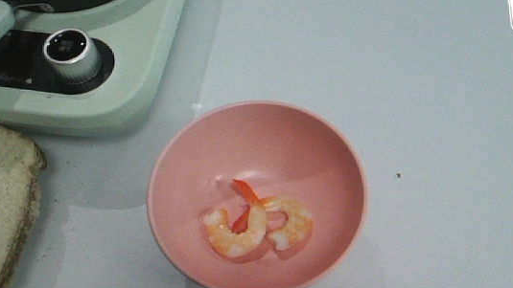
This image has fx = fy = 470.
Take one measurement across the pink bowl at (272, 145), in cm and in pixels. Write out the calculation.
Actual size ≈ 13.1 cm
Opposite edges: (171, 142), (342, 256)
Size in pixels = sqrt((342 - 171)^2 + (256 - 142)^2) = 206 px
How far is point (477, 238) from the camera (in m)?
0.332
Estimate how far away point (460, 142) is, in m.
0.367
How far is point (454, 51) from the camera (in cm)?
40.8
